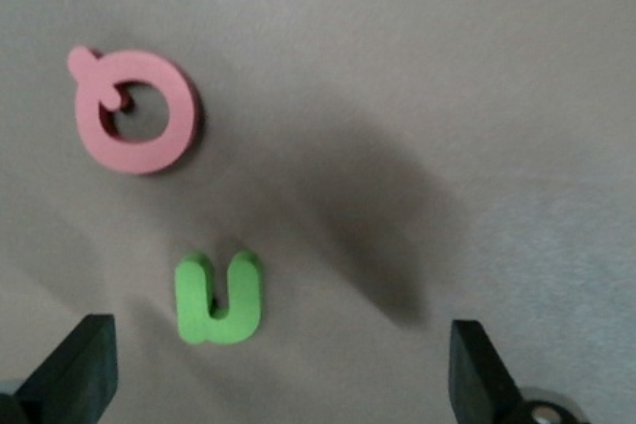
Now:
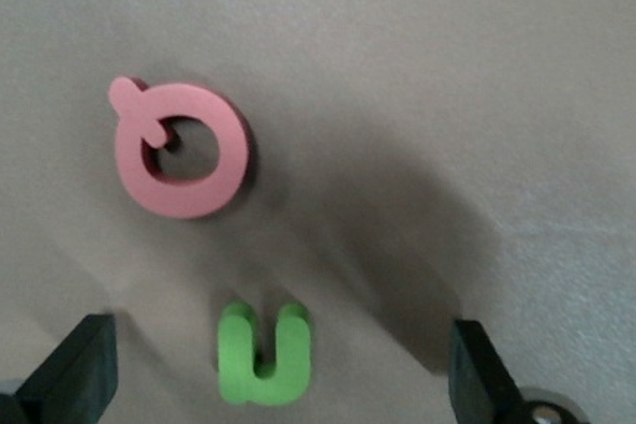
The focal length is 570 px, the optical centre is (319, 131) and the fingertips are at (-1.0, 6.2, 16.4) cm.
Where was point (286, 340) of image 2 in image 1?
[238, 284]
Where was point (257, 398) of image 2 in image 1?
[213, 337]
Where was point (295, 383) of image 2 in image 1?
[247, 323]
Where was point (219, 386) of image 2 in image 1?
[177, 327]
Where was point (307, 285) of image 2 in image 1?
[256, 233]
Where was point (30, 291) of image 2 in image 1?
[6, 247]
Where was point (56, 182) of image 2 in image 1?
[25, 146]
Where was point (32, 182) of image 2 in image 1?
[4, 147]
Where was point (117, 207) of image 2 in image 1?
[81, 166]
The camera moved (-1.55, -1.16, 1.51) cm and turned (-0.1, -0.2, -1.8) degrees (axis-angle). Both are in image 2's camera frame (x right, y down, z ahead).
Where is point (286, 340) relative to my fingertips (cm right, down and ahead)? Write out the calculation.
In image 1: (238, 284)
Lens distortion: small
Without the rotation = (238, 284) rotated by (0.1, 0.2, 1.8) degrees = (235, 280)
Shift in y = 280 − 340 = -60 px
Pixels from centre = 280 − 131 = 149 px
Depth = (focal length × move down − pixels from centre × move ahead) ÷ shift = (570 × (-1.16) − 149 × 1.51) ÷ (-60) = (-661.2 − 224.99) ÷ (-60) = -886.19 ÷ (-60) = 14.8 cm
Right of the camera = (x − centre x) × depth ÷ focal length = (286 − 319) × 14.8 ÷ 570 = -0.9 cm
Down from the camera = (y − centre y) × depth ÷ focal length = (340 − 131) × 14.8 ÷ 570 = 5.4 cm
Offset = (right, down, depth) − fingertips = (-0.9, 5.4, 14.8) − (-1.0, 6.2, 16.4) = (0.1, -0.8, -1.6) cm
Would closing now pinch that exact spot? yes
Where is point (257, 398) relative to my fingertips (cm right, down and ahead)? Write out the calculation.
In image 1: (213, 337)
Lens distortion: small
Without the rotation = (213, 337) rotated by (0.1, 0.2, 1.8) degrees = (209, 332)
Shift in y = 332 − 398 = -66 px
Pixels from centre = 332 − 131 = 201 px
Depth = (focal length × move down − pixels from centre × move ahead) ÷ shift = (570 × (-1.16) − 201 × 1.51) ÷ (-66) = (-661.2 − 303.51) ÷ (-66) = -964.71 ÷ (-66) = 14.6 cm
Right of the camera = (x − centre x) × depth ÷ focal length = (257 − 319) × 14.6 ÷ 570 = -1.6 cm
Down from the camera = (y − centre y) × depth ÷ focal length = (398 − 131) × 14.6 ÷ 570 = 6.8 cm
Offset = (right, down, depth) − fingertips = (-1.6, 6.8, 14.6) − (-1.0, 6.2, 16.4) = (-0.6, 0.6, -1.8) cm
Would closing now pinch that exact spot? yes
